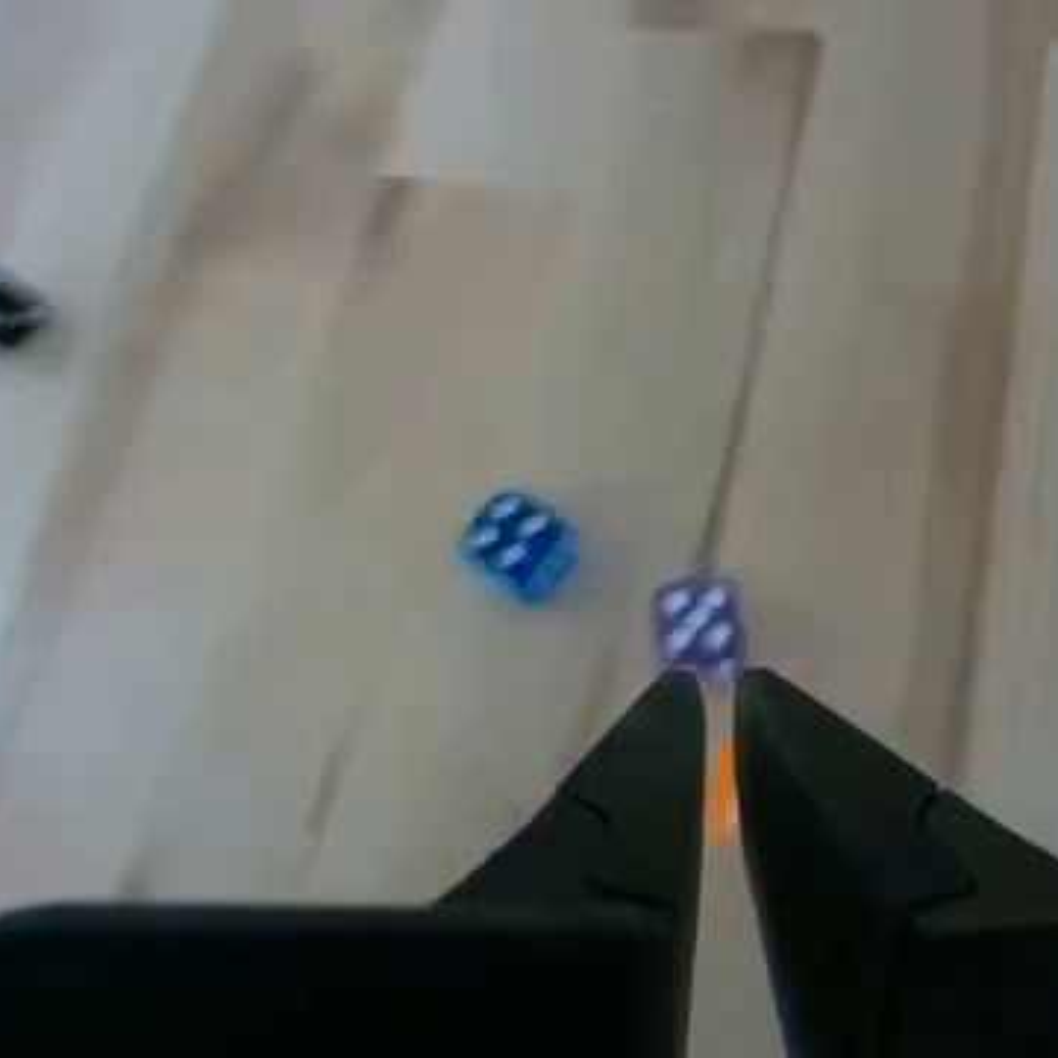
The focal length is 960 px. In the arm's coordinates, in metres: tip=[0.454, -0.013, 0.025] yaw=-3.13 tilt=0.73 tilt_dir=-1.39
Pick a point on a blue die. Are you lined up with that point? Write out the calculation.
Blue die: at (518, 539)
Spot straight below the gripper: (742, 757)
Offset right in the image ≈ -0.034 m
Offset up in the image ≈ 0.033 m
Image right, in the arm's axes = (cos(yaw), sin(yaw)) = (cos(-3.13), sin(-3.13)) = (-1.000, -0.012)
Image up, in the arm's axes = (-sin(yaw), cos(yaw)) = (0.012, -1.000)
Move = offset right * image right + offset up * image up = -0.034 * (-1.000, -0.012) + 0.033 * (0.012, -1.000) = (0.034, -0.033) m
New position = tip + move = (0.454, -0.013) + (0.034, -0.033) = (0.488, -0.046) m
Distance to move = sqrt(0.034^2 + (-0.033)^2) = 0.047 m
Lined up (within 0.02 m)? 0.047 >= 0.02, so no
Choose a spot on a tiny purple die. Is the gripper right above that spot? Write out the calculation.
Tiny purple die: at (695, 603)
Spot straight below the gripper: (742, 757)
Offset right in the image ≈ -0.006 m
Offset up in the image ≈ 0.022 m
Image right, in the arm's axes = (cos(yaw), sin(yaw)) = (cos(-3.13), sin(-3.13)) = (-1.000, -0.012)
Image up, in the arm's axes = (-sin(yaw), cos(yaw)) = (0.012, -1.000)
Move = offset right * image right + offset up * image up = -0.006 * (-1.000, -0.012) + 0.022 * (0.012, -1.000) = (0.006, -0.022) m
New position = tip + move = (0.454, -0.013) + (0.006, -0.022) = (0.460, -0.035) m
Distance to move = sqrt(0.006^2 + (-0.022)^2) = 0.023 m
Lined up (within 0.02 m)? 0.023 >= 0.02, so no
